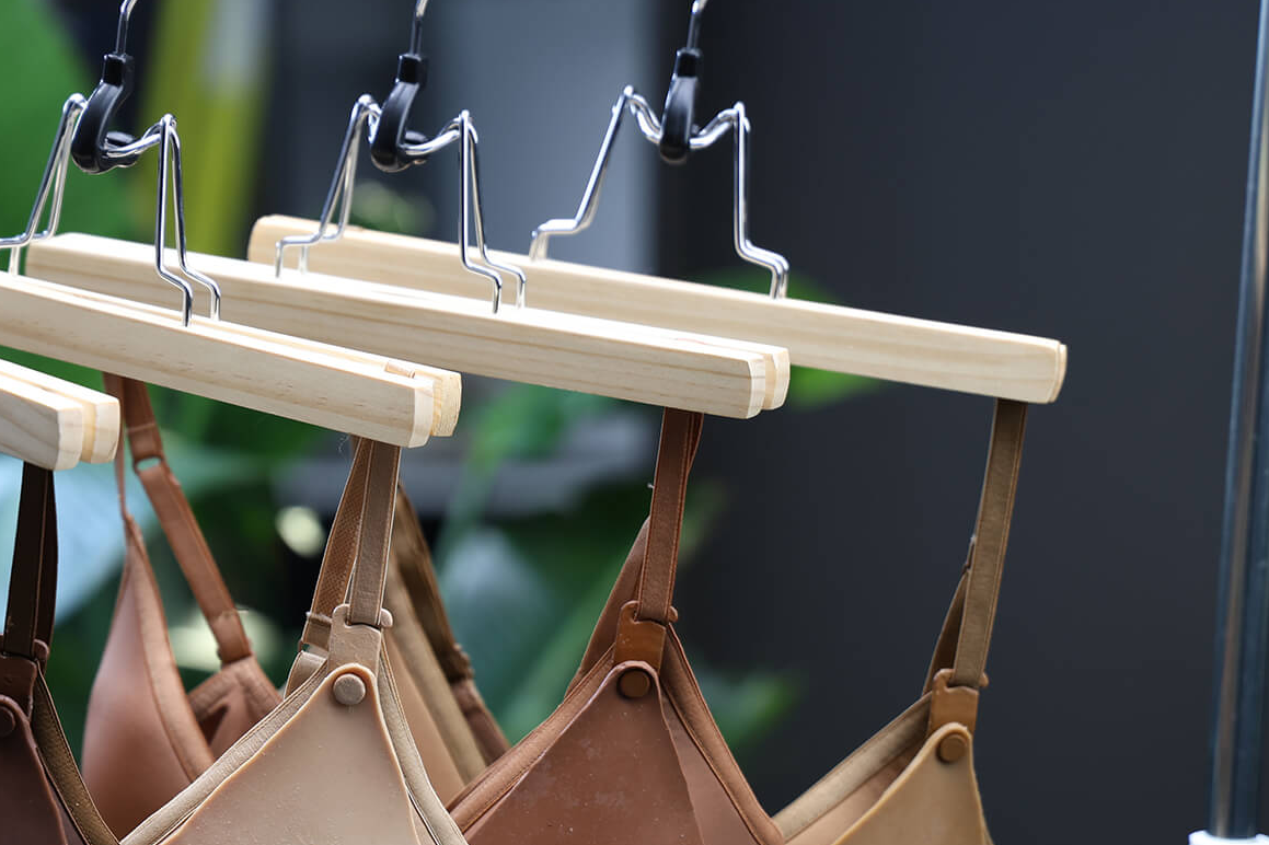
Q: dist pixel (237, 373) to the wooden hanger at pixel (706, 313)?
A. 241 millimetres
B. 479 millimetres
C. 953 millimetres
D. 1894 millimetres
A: A.
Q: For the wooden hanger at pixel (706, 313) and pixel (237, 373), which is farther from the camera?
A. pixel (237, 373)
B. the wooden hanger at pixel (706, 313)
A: B.
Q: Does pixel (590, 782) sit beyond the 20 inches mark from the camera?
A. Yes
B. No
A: A.
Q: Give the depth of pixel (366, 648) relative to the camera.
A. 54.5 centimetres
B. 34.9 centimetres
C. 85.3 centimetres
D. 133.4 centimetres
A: C.
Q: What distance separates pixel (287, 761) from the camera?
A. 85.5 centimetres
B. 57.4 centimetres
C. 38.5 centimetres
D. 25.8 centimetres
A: A.
